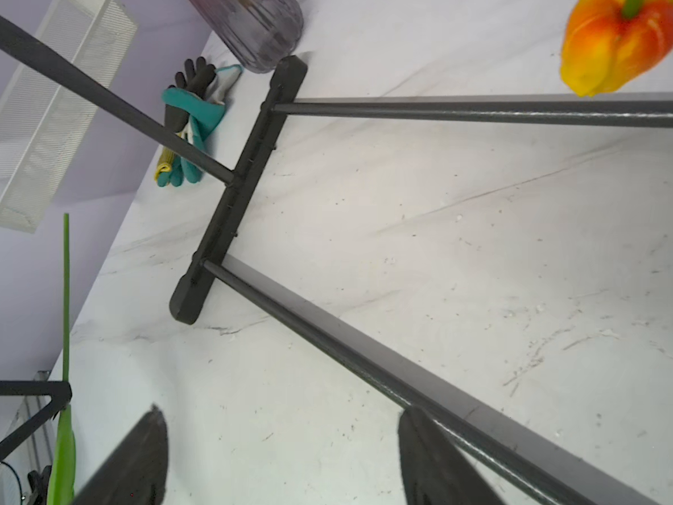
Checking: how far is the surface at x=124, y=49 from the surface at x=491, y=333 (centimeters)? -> 56.3 centimeters.
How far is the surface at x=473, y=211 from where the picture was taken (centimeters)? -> 27.8 centimeters.
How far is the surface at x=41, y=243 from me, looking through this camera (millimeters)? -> 588 millimeters.
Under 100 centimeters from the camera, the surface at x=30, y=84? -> Yep.
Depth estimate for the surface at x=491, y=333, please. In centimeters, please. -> 25.0 centimeters.
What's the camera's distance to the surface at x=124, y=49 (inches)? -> 19.4 inches.
